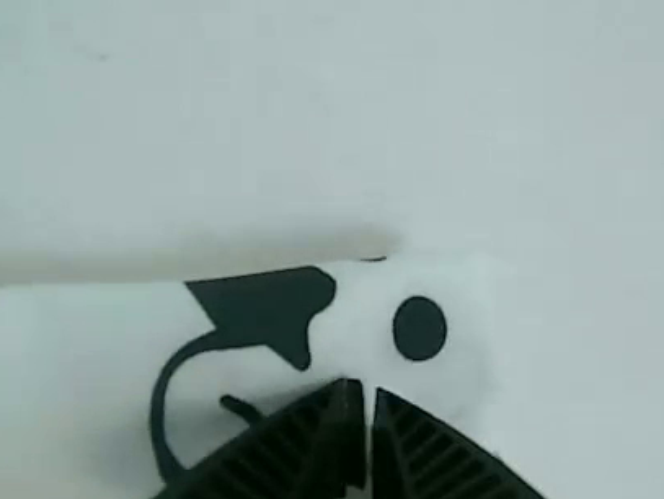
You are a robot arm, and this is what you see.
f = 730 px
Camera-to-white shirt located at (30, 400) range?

12.8 centimeters

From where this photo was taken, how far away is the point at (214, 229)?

14.1 centimeters

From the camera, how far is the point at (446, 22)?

16.0 centimeters

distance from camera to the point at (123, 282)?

13.6 centimeters

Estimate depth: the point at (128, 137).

14.1 centimeters

